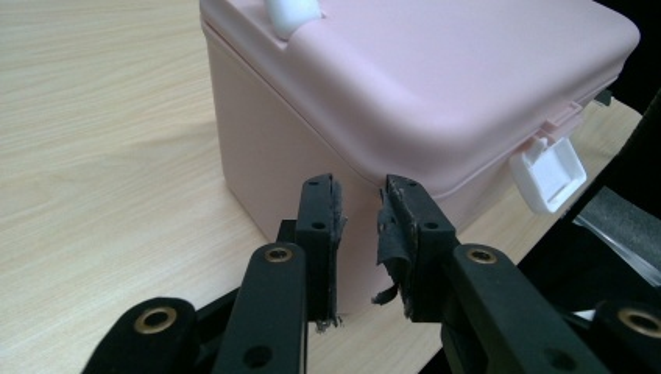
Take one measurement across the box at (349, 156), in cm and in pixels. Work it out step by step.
Real span ≈ 21.0 cm
Opposite edges: (222, 156), (574, 156)
Span in the image = 574 - 222 = 352 px
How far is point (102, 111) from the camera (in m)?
0.291
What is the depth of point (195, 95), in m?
0.326
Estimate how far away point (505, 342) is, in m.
0.049
